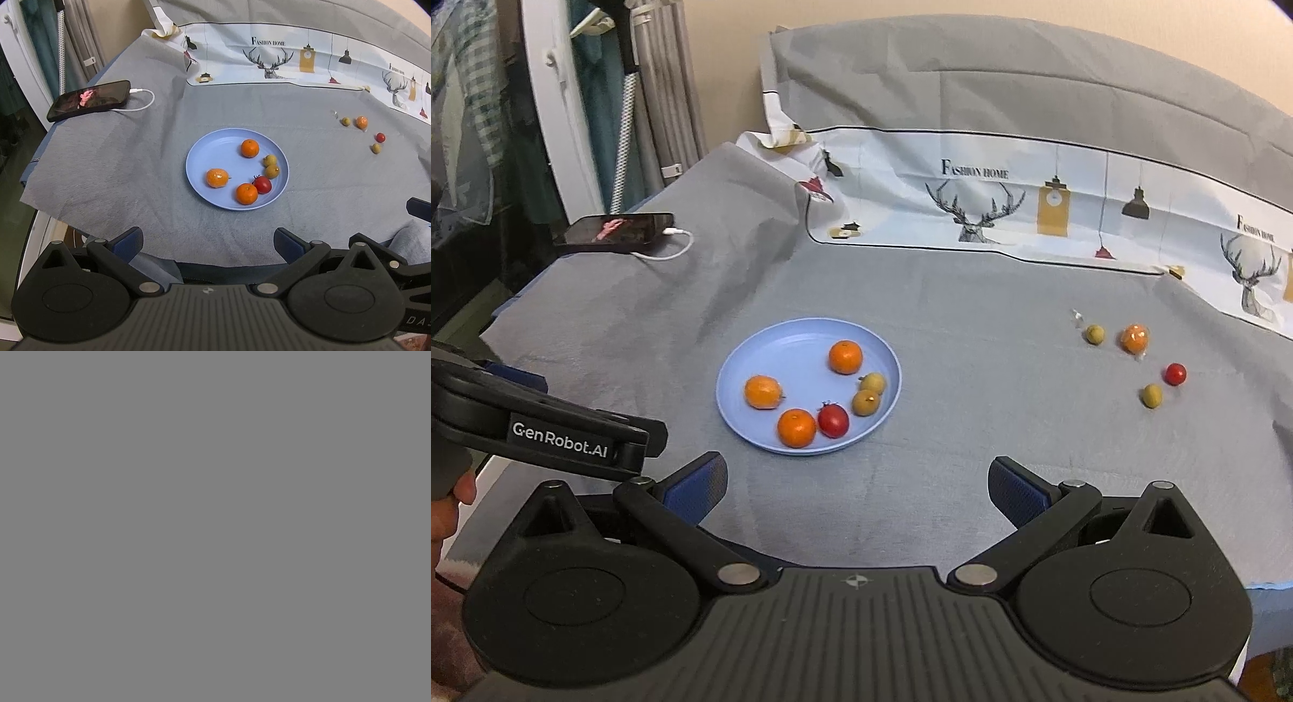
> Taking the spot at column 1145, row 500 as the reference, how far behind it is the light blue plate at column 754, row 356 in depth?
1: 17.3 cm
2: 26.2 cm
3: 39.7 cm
3
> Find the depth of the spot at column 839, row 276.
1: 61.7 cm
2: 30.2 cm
1
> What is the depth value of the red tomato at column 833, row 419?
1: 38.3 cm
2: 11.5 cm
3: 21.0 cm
1
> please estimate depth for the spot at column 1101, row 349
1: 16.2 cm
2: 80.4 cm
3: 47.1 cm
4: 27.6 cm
3
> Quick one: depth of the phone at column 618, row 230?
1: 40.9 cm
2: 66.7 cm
1
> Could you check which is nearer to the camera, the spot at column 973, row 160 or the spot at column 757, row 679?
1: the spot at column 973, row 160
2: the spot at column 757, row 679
2
